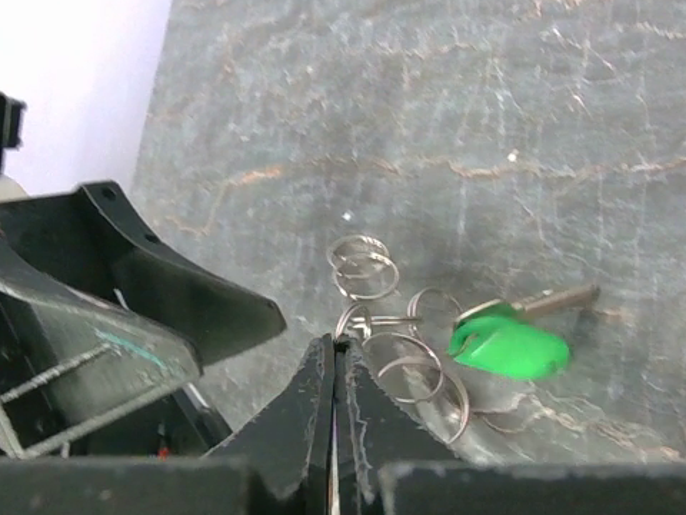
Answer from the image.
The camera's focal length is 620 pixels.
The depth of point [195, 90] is 51.8 centimetres.
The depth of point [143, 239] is 27.4 centimetres.
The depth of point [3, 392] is 21.4 centimetres.
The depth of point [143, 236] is 27.8 centimetres.
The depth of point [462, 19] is 27.6 centimetres.
